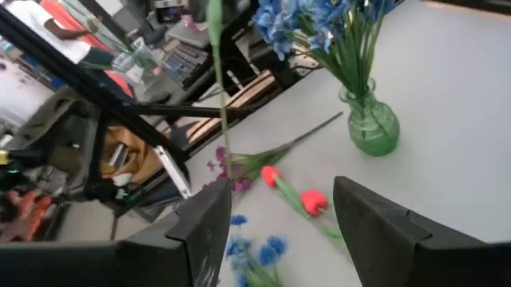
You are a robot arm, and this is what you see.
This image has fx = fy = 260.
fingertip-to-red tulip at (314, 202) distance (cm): 32.3
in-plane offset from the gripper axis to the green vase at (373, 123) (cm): right by 15.8, down by 4.8
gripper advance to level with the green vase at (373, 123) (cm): 27.5
